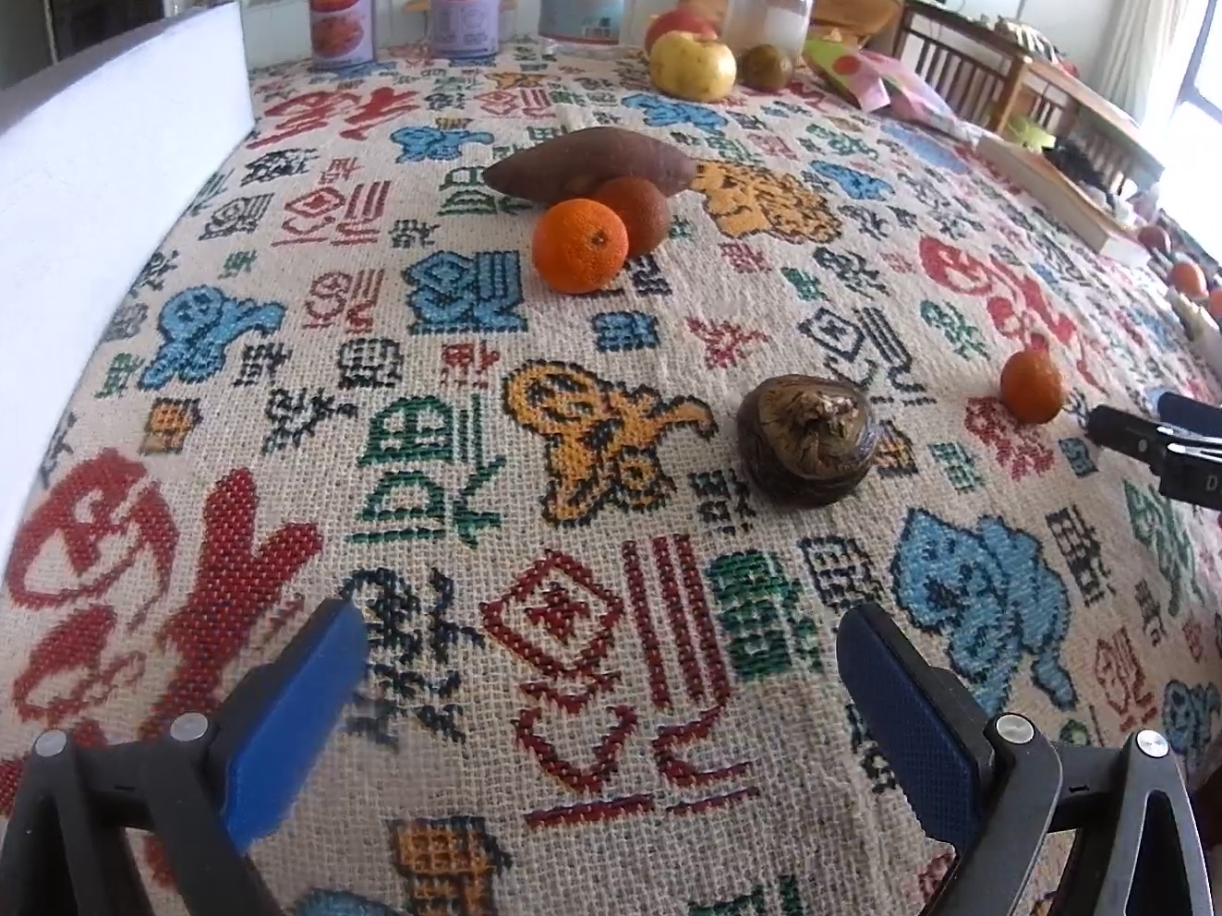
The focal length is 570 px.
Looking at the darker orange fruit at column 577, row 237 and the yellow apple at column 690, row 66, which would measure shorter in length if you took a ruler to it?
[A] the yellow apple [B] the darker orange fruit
[B] the darker orange fruit
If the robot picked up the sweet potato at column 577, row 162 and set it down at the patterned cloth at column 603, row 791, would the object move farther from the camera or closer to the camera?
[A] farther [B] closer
[B] closer
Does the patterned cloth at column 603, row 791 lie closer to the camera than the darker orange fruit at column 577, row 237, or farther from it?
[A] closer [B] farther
[A] closer
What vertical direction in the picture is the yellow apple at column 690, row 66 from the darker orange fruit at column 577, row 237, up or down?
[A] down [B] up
[B] up
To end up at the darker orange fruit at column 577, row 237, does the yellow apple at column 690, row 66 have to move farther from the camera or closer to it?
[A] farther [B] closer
[B] closer
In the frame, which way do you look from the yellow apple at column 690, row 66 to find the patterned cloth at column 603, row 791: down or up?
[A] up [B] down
[B] down
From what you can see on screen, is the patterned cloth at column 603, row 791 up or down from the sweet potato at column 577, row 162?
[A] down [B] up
[A] down
